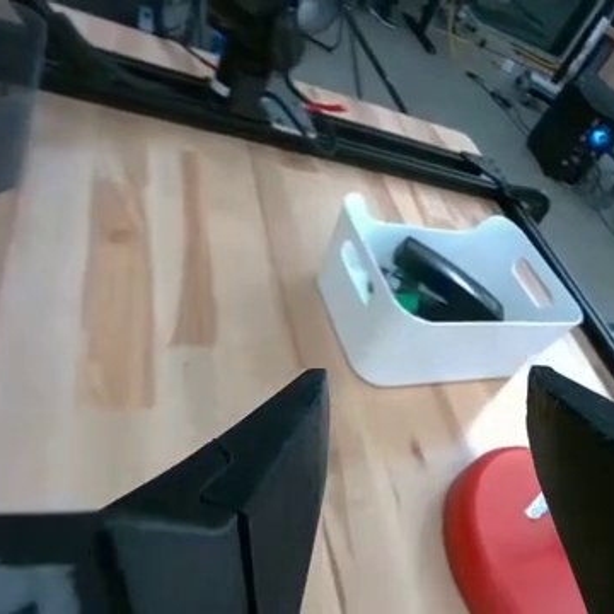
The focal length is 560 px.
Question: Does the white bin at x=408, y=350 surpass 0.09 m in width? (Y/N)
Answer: Y

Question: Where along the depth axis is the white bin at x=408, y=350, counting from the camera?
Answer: Approximately 391 mm.

